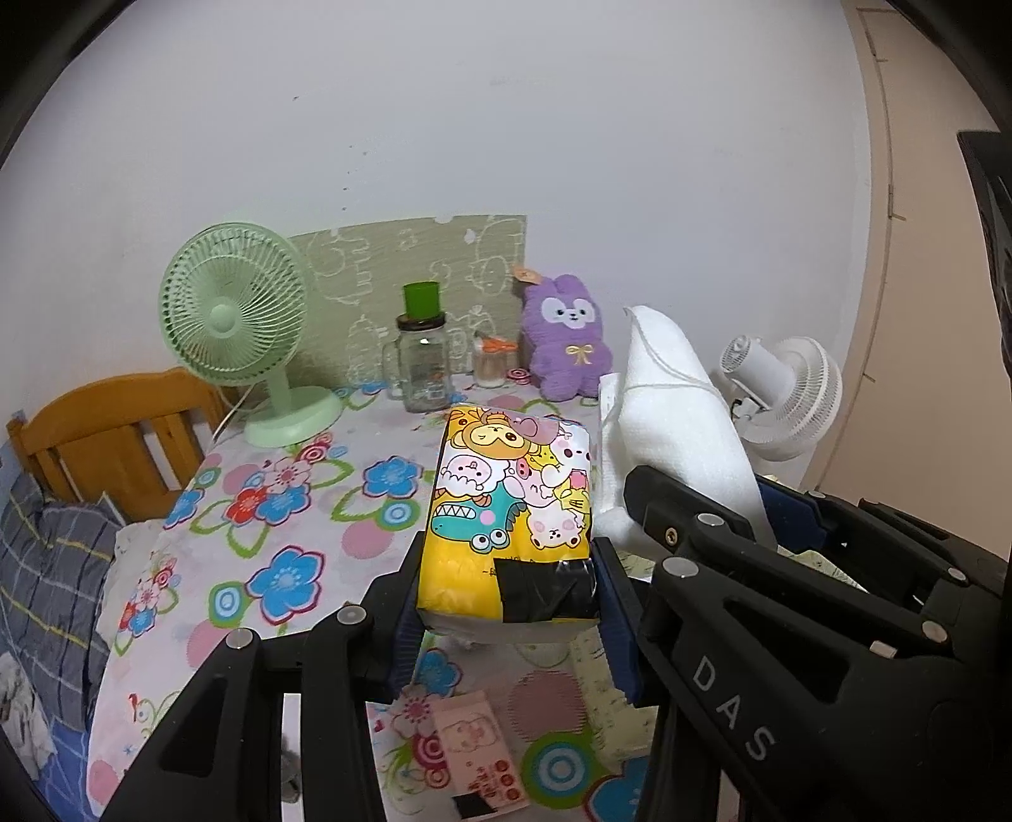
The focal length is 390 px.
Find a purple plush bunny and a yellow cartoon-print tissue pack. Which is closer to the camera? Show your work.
Purple plush bunny: at (560, 320), depth ≈ 58.8 cm
Yellow cartoon-print tissue pack: at (507, 572), depth ≈ 9.8 cm
Depths: 9.8 < 58.8
Closer to the camera: yellow cartoon-print tissue pack
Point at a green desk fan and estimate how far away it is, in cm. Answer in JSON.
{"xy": [233, 286], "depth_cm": 33.5}
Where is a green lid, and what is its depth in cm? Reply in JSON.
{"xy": [419, 295], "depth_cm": 49.6}
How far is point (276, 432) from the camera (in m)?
0.497
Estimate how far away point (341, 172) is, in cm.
47.0
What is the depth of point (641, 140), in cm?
52.7
